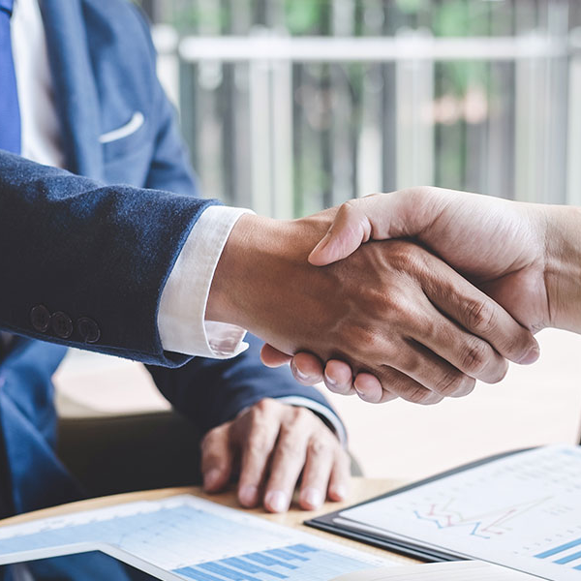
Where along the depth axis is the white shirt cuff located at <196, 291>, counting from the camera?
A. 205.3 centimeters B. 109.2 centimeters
B.
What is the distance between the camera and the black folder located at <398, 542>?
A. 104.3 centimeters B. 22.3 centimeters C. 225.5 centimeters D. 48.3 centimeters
A.
